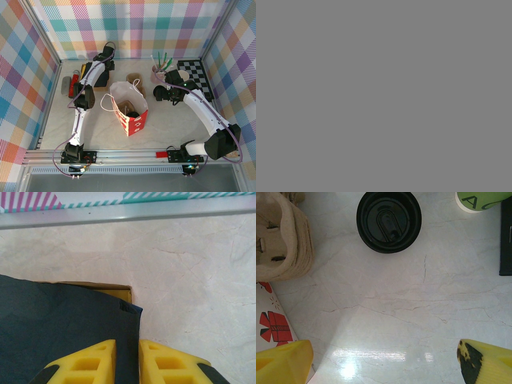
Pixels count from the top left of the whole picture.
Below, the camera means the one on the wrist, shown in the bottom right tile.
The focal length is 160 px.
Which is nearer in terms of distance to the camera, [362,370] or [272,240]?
[272,240]

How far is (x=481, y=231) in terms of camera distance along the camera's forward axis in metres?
0.247

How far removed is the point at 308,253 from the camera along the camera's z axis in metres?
0.209

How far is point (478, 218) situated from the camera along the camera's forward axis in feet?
0.808

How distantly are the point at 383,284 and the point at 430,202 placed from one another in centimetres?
15.2

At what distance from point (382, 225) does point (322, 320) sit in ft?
0.608

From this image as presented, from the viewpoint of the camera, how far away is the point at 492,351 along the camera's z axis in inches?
2.86

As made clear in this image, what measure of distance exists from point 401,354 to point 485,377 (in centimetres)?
20.8

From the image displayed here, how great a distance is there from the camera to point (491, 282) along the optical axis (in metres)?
0.250

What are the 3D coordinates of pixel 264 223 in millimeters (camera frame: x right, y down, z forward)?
(-164, -91, 218)

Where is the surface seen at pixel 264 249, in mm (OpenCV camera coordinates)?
(-168, -56, 224)

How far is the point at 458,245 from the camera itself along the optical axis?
25.1 cm

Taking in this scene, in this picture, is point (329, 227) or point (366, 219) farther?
point (329, 227)

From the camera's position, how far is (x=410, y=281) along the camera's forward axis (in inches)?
10.17

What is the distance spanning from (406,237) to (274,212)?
0.179m

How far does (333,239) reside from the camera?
0.264m

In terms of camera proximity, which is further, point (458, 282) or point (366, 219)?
point (458, 282)
